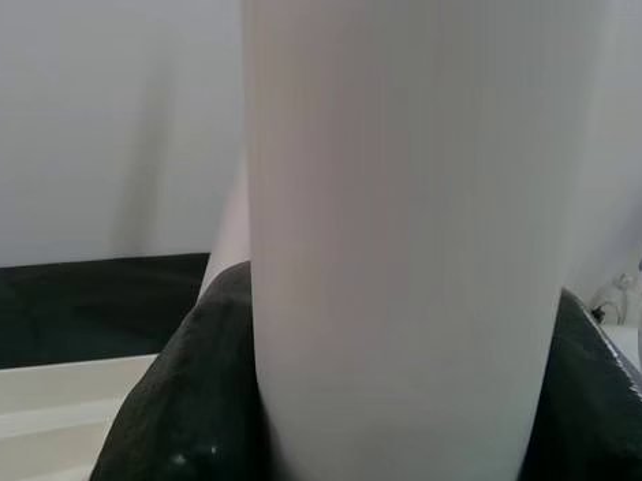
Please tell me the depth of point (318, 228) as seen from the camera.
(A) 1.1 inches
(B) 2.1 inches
(B) 2.1 inches
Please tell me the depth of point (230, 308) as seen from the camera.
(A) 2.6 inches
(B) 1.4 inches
(A) 2.6 inches
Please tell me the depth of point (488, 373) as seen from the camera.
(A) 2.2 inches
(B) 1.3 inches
(A) 2.2 inches
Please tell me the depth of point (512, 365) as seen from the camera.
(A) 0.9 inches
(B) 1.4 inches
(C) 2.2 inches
(C) 2.2 inches
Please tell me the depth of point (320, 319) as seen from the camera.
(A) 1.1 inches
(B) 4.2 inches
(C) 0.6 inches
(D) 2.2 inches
(D) 2.2 inches
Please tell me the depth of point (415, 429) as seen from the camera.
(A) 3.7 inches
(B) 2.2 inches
(B) 2.2 inches
